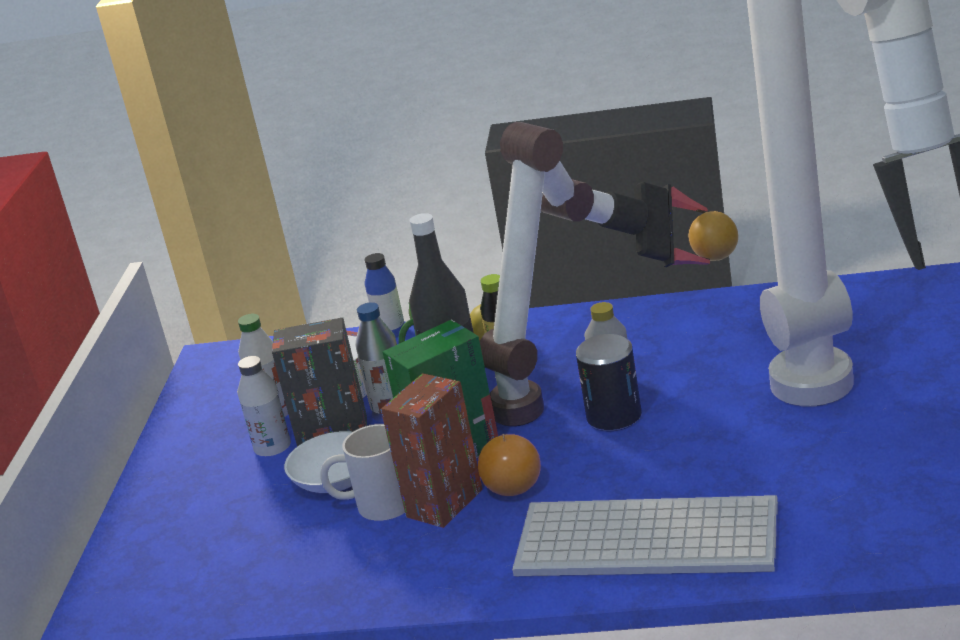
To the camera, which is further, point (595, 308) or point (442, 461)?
point (595, 308)

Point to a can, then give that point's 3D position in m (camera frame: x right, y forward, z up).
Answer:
(609, 382), at (0.167, 2.077, -0.081)

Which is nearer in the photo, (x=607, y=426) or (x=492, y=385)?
(x=607, y=426)

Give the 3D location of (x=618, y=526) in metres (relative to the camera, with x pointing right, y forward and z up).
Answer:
(0.164, 1.907, -0.244)

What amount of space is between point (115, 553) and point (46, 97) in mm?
4440

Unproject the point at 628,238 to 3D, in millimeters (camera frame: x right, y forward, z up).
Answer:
(349, 3783, 191)

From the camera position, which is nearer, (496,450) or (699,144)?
(496,450)

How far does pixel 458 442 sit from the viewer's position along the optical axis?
6.530 feet

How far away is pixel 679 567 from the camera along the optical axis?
6.010 ft

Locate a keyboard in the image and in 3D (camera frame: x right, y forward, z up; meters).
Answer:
[649, 536], at (0.198, 1.880, -0.253)

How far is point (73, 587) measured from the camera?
2017mm

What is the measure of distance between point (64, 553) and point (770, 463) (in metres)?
0.916

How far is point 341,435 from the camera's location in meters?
2.165

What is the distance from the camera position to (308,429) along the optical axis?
2190 mm

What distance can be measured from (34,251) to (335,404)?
68.62 inches

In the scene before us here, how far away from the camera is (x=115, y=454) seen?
230.2cm

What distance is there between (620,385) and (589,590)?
33.6 centimetres

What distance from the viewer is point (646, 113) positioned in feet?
12.270

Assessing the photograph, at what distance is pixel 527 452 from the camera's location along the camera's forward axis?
78.67 inches
